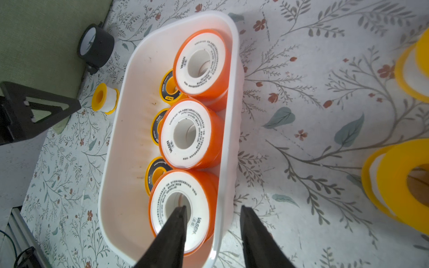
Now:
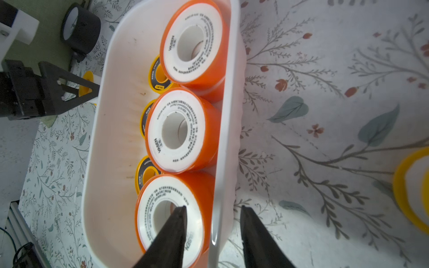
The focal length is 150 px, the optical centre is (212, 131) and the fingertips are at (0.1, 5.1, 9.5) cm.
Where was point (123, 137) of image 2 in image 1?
[136, 141]
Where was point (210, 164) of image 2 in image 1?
[214, 163]
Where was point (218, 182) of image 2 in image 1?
[221, 177]
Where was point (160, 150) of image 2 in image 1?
[172, 151]
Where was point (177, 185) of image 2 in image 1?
[187, 178]
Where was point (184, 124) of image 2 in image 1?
[191, 129]
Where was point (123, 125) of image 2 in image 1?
[136, 130]
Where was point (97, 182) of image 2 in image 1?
[113, 180]
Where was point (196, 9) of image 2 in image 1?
[204, 37]
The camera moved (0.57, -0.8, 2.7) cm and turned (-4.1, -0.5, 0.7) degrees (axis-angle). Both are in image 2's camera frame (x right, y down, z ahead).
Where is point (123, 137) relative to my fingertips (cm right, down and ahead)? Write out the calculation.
In image 1: (136, 141)
Lens distortion: small
Corrected for the turn = (136, 141) rotated by (4.1, 0.5, -0.7) degrees = (138, 131)
Parallax in x = 138 - 123 = 15 px
Pixels from centre = 138 - 212 = -74 px
Depth = (focal length * move right - pixels from centre * move ahead) / parallax = (150 * 0.57 - (-74) * 2.7) / 15 = (85.5 - (-199.8)) / 15 = 285.3 / 15 = 19.0 cm
Right of the camera = (x - centre x) * depth / focal length = (123 - 212) * 19.0 / 150 = -11.3 cm
Down from the camera = (y - centre y) * depth / focal length = (137 - 131) * 19.0 / 150 = 0.8 cm
Offset = (right, down, depth) - fingertips = (-11.3, 0.8, 19.0) - (0.1, 5.1, 9.5) = (-11.4, -4.3, 9.5) cm
If I closed now, would that point be between the fingertips? no
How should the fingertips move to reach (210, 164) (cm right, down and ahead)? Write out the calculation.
In image 1: (214, 163)
Lens distortion: small
Corrected for the turn = (214, 163) rotated by (4.1, 0.5, -0.7) degrees = (216, 152)
Parallax in y = 152 - 164 = -12 px
Pixels from centre = 152 - 131 = 21 px
Depth = (focal length * move down - pixels from centre * move ahead) / parallax = (150 * (-0.8) - 21 * 2.7) / (-12) = (-120 - 56.7) / (-12) = -176.7 / (-12) = 14.7 cm
Right of the camera ~ -0.2 cm
Down from the camera ~ 3.1 cm
Offset = (right, down, depth) - fingertips = (-0.2, 3.1, 14.7) - (0.1, 5.1, 9.5) = (-0.3, -2.0, 5.2) cm
If I closed now, would that point be between the fingertips? no
